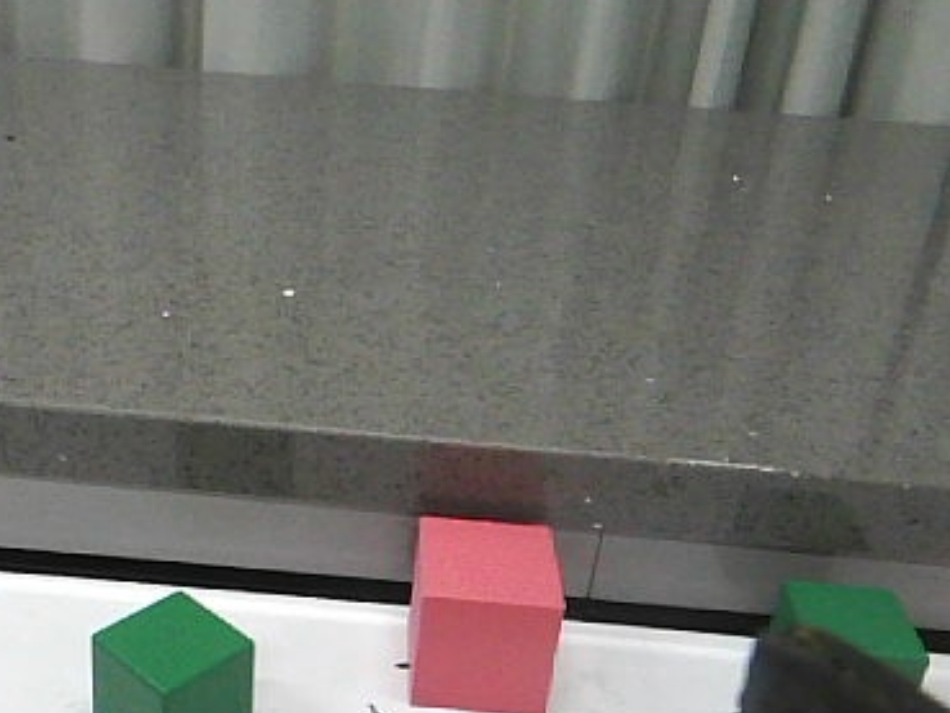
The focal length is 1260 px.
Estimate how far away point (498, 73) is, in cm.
116.2
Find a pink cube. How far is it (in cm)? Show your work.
Pixel: (487, 590)
Opposite edges: (478, 708), (494, 523)
Apparent size = sqrt((494 - 478)^2 + (708 - 523)^2) = 186 px
Actual size ≈ 8.1 cm
Distance = focal length * actual size / apparent size = 1260 * 8.1 / 186 = 54.9 cm
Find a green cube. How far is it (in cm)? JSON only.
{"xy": [173, 665], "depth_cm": 49.4}
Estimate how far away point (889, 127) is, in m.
1.094
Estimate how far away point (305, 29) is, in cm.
114.3
